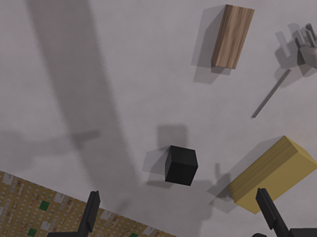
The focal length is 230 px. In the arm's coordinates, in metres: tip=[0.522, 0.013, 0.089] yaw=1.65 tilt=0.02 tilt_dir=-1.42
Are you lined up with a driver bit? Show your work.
Driver bit: at (272, 93)
Spot straight below the gripper: (171, 101)
Offset right in the picture ~ 0.111 m
Offset up in the picture ~ 0.010 m
Picture right, in the arm's axes = (cos(yaw), sin(yaw)) = (cos(1.65), sin(1.65)) = (-0.079, 0.997)
Picture up, in the arm's axes = (-sin(yaw), cos(yaw)) = (-0.997, -0.079)
Move = offset right * picture right + offset up * picture up = 0.111 * (-0.079, 0.997) + 0.010 * (-0.997, -0.079) = (-0.019, 0.110) m
New position = tip + move = (0.522, 0.013) + (-0.019, 0.110) = (0.503, 0.123) m
Length of the move = sqrt((-0.019)**2 + 0.110**2) = 0.112 m
Lined up (within 0.02 m)? 0.112 >= 0.02, so no
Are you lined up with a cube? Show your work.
Cube: at (181, 165)
Spot straight below the gripper: (171, 101)
Offset right in the picture ~ 0.011 m
Offset up in the picture ~ -0.068 m
Picture right, in the arm's axes = (cos(yaw), sin(yaw)) = (cos(1.65), sin(1.65)) = (-0.079, 0.997)
Picture up, in the arm's axes = (-sin(yaw), cos(yaw)) = (-0.997, -0.079)
Move = offset right * picture right + offset up * picture up = 0.011 * (-0.079, 0.997) + (-0.068) * (-0.997, -0.079) = (0.067, 0.016) m
New position = tip + move = (0.522, 0.013) + (0.067, 0.016) = (0.589, 0.029) m
Length of the move = sqrt(0.067**2 + 0.016**2) = 0.069 m
Lined up (within 0.02 m)? 0.069 >= 0.02, so no
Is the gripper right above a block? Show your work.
Block: at (232, 36)
Spot straight below the gripper: (171, 101)
Offset right in the picture ~ 0.054 m
Offset up in the picture ~ 0.075 m
Picture right, in the arm's axes = (cos(yaw), sin(yaw)) = (cos(1.65), sin(1.65)) = (-0.079, 0.997)
Picture up, in the arm's axes = (-sin(yaw), cos(yaw)) = (-0.997, -0.079)
Move = offset right * picture right + offset up * picture up = 0.054 * (-0.079, 0.997) + 0.075 * (-0.997, -0.079) = (-0.079, 0.048) m
New position = tip + move = (0.522, 0.013) + (-0.079, 0.048) = (0.443, 0.061) m
Length of the move = sqrt((-0.079)**2 + 0.048**2) = 0.092 m
Lined up (within 0.02 m)? 0.092 >= 0.02, so no
